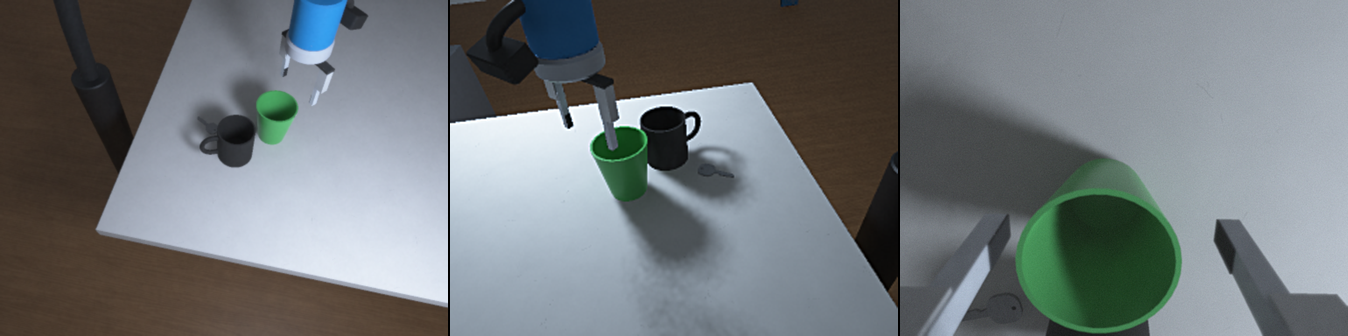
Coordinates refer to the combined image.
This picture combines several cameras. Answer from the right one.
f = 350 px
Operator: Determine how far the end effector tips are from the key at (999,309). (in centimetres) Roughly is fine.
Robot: about 20 cm
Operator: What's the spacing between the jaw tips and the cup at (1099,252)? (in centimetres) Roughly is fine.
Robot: about 12 cm
